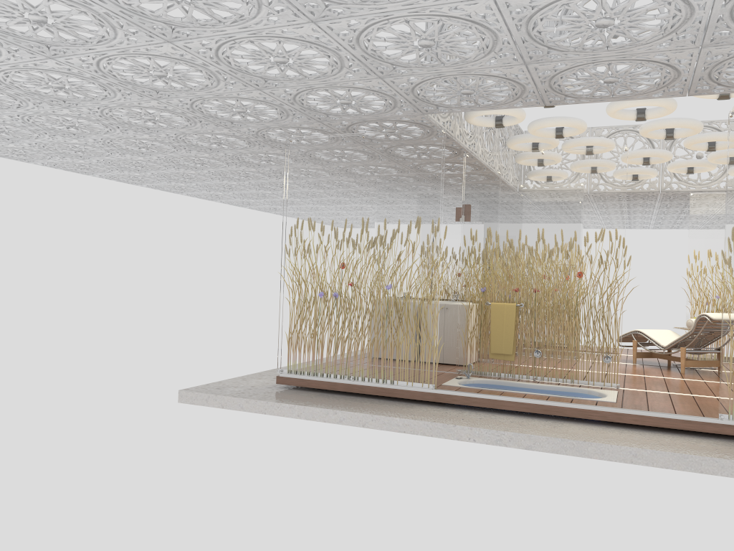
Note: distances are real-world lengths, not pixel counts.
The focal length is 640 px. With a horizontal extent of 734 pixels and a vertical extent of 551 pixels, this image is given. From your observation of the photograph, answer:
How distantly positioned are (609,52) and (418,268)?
268 cm

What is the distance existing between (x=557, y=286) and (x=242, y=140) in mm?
4296

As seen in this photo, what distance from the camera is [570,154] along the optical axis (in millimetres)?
7062

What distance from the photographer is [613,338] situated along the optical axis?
6.85 m

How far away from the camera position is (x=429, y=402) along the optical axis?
21.5ft

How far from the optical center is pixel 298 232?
274 inches

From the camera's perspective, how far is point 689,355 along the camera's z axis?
9.91m

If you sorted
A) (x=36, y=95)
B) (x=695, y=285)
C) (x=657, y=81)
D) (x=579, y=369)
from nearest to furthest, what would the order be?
(x=657, y=81), (x=36, y=95), (x=579, y=369), (x=695, y=285)

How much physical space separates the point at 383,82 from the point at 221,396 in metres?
3.47

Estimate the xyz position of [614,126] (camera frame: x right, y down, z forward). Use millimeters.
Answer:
(4533, -2723, 11636)

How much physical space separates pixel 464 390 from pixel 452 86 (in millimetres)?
2922

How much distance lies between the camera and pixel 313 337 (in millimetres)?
6853

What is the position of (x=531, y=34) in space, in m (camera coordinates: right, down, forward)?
(1.13, -1.65, 4.35)

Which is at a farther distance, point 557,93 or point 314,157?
point 314,157

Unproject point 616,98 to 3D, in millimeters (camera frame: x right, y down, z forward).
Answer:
(2263, -1601, 5759)

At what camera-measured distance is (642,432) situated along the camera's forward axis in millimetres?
5530

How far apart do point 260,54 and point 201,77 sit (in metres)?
0.86

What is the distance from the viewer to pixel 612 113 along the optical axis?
7013mm

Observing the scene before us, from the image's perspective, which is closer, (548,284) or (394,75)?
(394,75)

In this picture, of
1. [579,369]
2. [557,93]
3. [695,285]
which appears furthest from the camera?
[695,285]

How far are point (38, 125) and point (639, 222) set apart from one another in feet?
45.7

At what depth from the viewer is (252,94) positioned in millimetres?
6045

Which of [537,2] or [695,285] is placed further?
[695,285]
